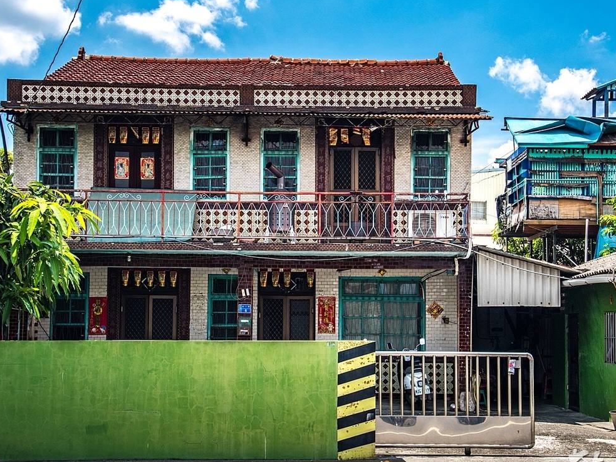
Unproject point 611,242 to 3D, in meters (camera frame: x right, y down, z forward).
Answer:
(7.99, 0.31, 18.71)

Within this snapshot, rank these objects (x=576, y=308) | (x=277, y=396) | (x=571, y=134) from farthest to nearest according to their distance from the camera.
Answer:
(x=571, y=134)
(x=576, y=308)
(x=277, y=396)

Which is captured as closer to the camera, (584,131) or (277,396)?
(277,396)

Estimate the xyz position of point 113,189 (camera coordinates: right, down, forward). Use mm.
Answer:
(-4276, -907, 16104)

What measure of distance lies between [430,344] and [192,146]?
273 inches

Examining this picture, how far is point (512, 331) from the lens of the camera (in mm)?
19717

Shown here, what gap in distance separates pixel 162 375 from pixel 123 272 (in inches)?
299

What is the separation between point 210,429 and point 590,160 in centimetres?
1424

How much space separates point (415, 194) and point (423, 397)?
6.64 meters

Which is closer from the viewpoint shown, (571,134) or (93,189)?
(93,189)

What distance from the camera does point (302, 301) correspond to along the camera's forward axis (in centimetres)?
1638

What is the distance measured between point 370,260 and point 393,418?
6118mm

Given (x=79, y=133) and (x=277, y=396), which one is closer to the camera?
(x=277, y=396)

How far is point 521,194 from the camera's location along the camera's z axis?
64.9 ft

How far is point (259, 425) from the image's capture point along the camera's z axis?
884cm

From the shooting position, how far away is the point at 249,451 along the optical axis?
8828 mm

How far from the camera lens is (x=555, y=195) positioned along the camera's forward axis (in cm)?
1909

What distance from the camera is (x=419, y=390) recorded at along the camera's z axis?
14496mm

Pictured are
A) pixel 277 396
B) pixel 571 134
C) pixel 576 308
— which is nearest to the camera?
pixel 277 396

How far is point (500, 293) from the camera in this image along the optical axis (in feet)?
47.9

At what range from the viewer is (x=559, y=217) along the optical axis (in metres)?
19.0

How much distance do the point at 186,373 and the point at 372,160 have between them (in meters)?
8.82

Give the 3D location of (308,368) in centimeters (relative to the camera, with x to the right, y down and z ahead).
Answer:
(0, 170, 894)
